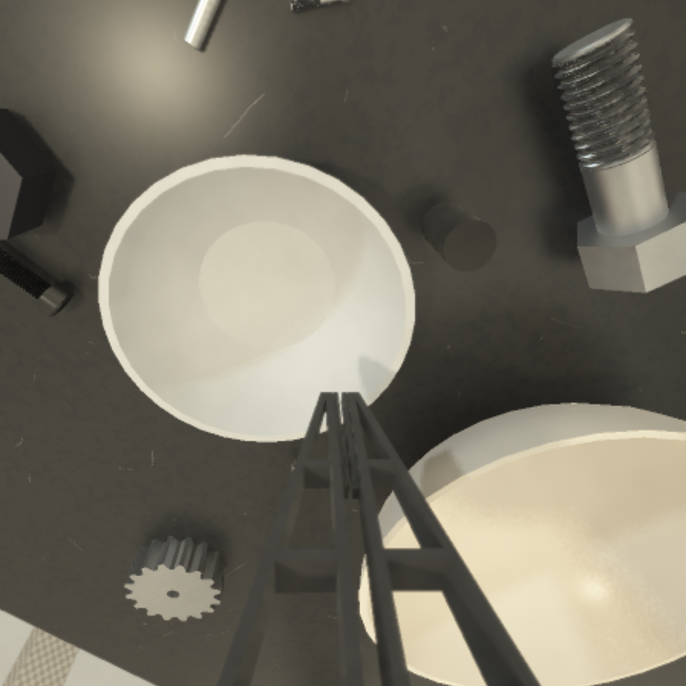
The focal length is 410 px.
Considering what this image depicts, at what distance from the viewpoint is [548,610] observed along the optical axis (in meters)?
0.239

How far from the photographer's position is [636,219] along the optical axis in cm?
13.6

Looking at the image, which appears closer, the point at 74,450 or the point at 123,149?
the point at 123,149

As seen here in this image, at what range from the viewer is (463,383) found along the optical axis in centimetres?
19.4

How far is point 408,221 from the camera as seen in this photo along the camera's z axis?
0.155 m

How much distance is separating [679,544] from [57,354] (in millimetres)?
302

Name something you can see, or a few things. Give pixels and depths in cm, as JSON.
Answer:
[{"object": "gear", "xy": [176, 579], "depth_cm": 22.6}, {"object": "bolt", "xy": [623, 170], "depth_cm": 12.8}, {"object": "bowl", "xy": [254, 296], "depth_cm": 16.1}]

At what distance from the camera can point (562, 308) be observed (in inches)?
7.01

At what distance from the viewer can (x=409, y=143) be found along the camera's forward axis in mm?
142

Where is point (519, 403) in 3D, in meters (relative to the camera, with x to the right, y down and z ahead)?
(0.082, 0.028, 0.202)

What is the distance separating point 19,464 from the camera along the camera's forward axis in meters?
0.201

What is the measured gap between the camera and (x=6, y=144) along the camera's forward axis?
119 millimetres

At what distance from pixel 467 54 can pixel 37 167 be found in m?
0.144

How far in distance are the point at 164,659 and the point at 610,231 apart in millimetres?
377

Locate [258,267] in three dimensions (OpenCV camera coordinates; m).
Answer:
(-0.033, -0.029, 0.155)

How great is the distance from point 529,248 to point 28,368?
21.7cm
